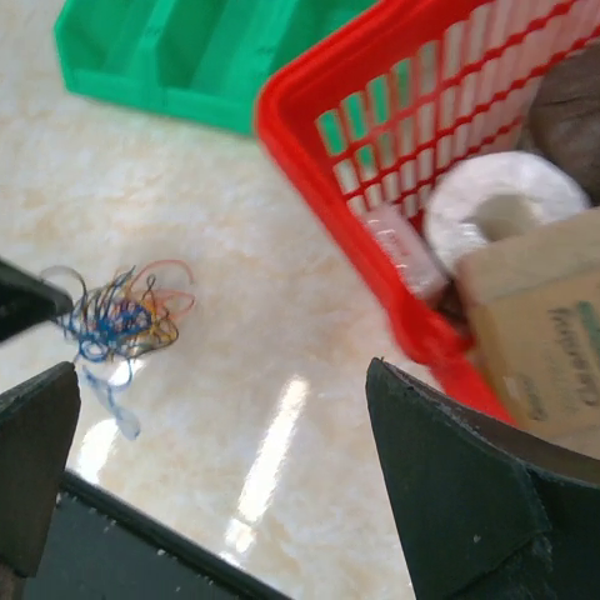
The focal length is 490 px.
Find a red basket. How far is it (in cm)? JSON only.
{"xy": [468, 61], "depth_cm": 28.9}
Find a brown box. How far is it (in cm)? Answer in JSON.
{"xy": [549, 294], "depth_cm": 25.9}
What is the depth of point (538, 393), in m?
0.256
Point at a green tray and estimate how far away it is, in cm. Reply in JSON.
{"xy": [188, 59], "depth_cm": 52.1}
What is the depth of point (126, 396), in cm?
48.0
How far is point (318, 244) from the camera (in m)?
0.464
